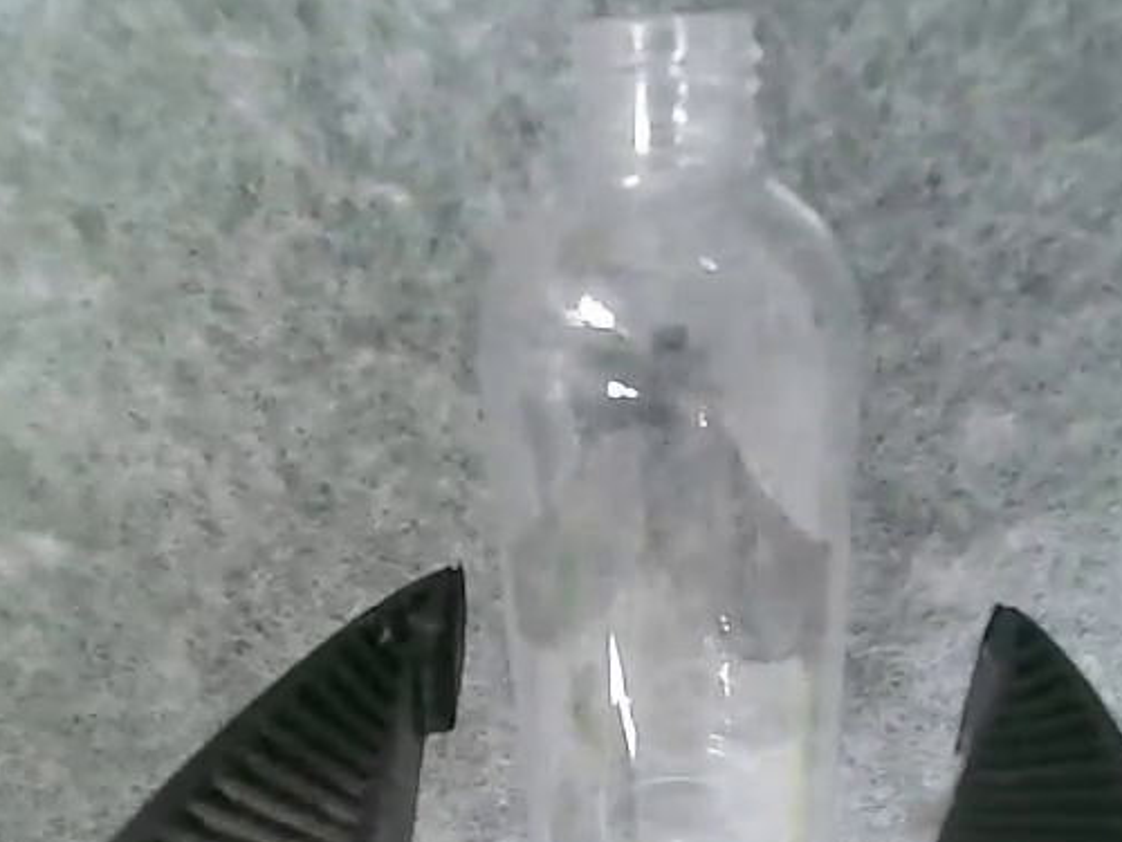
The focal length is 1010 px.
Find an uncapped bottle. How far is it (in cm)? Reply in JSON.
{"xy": [665, 468], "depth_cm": 12.7}
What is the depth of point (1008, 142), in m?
0.124
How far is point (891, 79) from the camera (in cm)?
12.1
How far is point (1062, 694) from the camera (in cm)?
11.0
